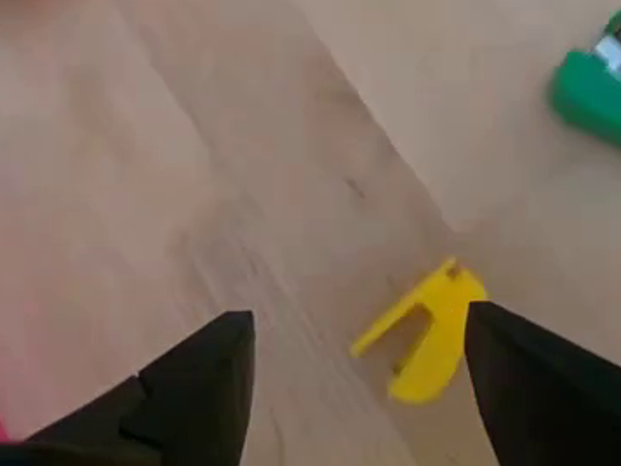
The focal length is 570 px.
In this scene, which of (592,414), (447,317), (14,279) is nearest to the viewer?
(592,414)

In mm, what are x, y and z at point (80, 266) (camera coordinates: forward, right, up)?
(188, -77, -11)

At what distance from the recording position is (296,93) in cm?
17.1

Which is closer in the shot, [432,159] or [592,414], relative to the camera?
[592,414]

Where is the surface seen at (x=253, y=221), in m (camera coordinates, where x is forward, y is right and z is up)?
(0.175, -0.018, 0.003)

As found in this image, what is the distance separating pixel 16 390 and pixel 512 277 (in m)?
0.168

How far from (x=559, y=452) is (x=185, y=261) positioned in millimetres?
130

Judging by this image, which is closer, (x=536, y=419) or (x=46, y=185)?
(x=536, y=419)

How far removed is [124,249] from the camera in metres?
0.184

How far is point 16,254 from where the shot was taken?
19.3 cm

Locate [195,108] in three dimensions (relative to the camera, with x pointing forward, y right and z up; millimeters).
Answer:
(178, -36, 39)

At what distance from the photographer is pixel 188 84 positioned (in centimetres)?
17.8

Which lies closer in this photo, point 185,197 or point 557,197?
point 557,197

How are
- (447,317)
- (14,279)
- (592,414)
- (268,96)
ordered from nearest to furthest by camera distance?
1. (592,414)
2. (447,317)
3. (268,96)
4. (14,279)

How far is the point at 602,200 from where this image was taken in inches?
6.03

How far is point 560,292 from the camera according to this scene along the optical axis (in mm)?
156

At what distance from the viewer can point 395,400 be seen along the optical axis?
16.6cm

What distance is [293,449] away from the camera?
17.3 cm

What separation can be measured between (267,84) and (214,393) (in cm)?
11.9

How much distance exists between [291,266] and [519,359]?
0.096m

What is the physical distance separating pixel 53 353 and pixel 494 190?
0.153 meters

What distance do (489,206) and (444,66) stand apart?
0.137 feet

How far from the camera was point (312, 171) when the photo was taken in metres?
0.170
